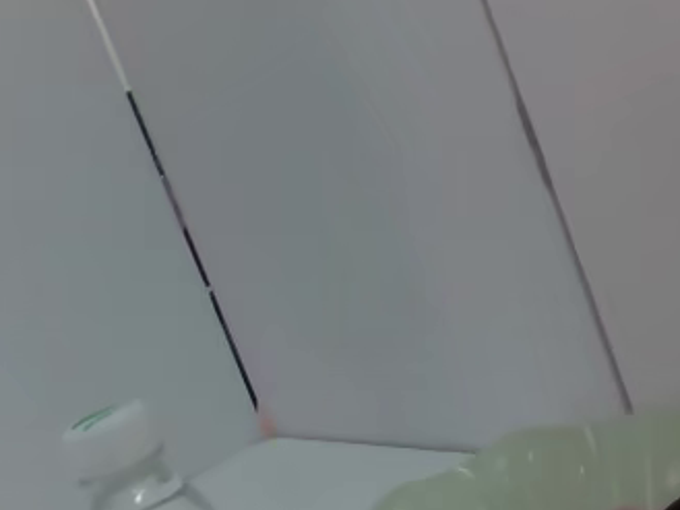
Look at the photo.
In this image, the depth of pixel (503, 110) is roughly 25.9in.
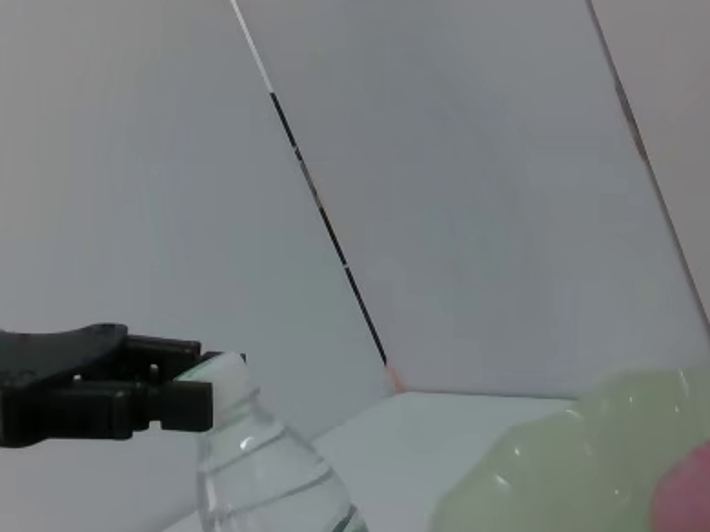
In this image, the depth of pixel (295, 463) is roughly 17.5in.
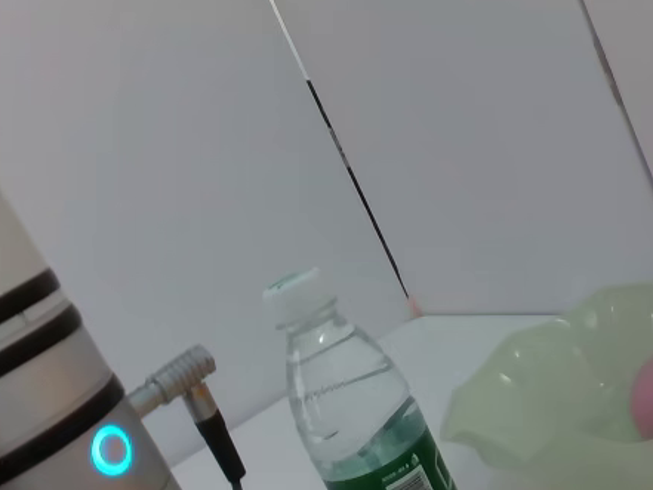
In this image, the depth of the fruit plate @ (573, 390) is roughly 21.9in.
